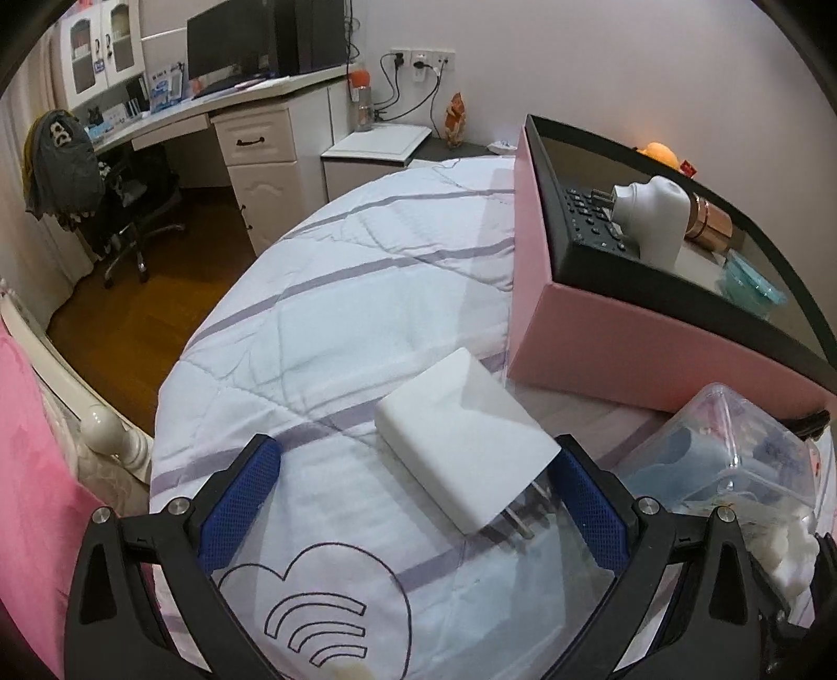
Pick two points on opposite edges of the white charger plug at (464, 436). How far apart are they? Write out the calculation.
True size ~ 4.0 cm
Edge pixels: (415, 478), (512, 396)
Size in pixels = sqrt((512 - 415)**2 + (478 - 396)**2) = 127 px
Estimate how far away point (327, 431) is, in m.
0.11
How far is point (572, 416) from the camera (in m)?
0.12
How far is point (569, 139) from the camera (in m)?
0.22
